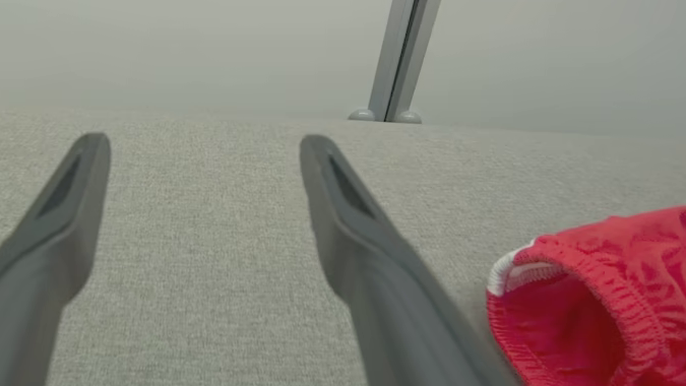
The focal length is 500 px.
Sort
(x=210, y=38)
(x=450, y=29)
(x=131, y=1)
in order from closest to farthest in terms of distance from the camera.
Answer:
(x=131, y=1) < (x=210, y=38) < (x=450, y=29)

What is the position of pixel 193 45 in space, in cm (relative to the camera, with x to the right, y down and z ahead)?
(-20.4, -20.4, 65.4)

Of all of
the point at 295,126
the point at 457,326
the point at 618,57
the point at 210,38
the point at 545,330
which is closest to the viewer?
the point at 457,326

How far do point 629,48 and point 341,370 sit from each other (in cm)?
74.7

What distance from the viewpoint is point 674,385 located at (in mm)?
245

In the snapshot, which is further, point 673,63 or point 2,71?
point 673,63

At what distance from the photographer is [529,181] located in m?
0.411

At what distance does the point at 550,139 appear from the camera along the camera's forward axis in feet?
1.630

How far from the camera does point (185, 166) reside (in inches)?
13.42

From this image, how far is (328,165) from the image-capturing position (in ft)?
0.314

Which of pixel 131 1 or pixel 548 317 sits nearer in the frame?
pixel 548 317

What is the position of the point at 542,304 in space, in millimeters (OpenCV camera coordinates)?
(86, 48, 257)

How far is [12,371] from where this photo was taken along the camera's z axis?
5.8 centimetres

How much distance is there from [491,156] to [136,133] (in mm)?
285

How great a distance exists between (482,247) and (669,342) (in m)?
0.107

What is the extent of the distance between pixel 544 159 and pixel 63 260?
1.410ft

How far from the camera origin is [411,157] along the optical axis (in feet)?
1.355

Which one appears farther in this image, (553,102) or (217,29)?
(553,102)

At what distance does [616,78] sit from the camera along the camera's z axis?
2.689ft

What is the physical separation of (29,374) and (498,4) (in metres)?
0.755

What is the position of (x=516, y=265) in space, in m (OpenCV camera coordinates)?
(0.074, 0.031, 0.248)

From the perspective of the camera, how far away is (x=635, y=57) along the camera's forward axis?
80.3 cm

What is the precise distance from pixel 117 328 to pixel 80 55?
0.546 m
